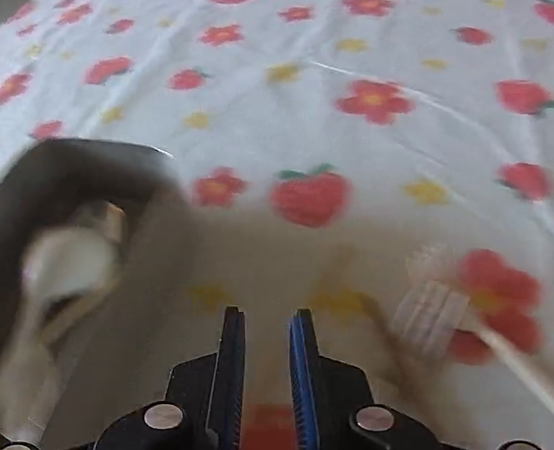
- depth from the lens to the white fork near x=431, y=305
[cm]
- Looks like 24.1 centimeters.
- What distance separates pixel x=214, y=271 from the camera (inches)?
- Pixel x=214, y=271 sits about 10.7 inches away.
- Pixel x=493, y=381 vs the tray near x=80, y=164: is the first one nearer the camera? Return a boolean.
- True
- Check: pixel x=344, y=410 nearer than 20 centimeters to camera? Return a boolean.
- True
